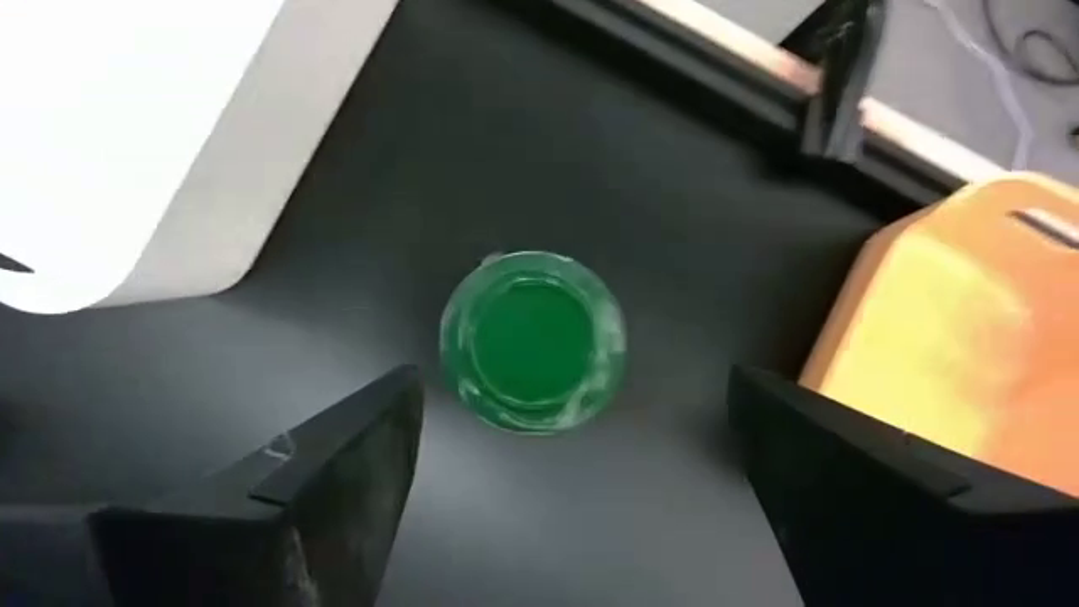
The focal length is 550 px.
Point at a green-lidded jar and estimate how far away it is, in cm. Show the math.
Pixel: (533, 343)
Endpoints: (439, 343), (626, 343)
Span in the image = 626 - 439 = 187 px
Physical span ≈ 4.6 cm
Distance from the camera = focal length · physical span / span in the image = 550 · 4.6 / 187 = 13.5 cm
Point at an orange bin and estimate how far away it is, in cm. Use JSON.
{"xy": [961, 329], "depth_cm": 24.4}
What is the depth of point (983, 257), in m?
0.234
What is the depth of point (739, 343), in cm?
24.6
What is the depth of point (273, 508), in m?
0.057
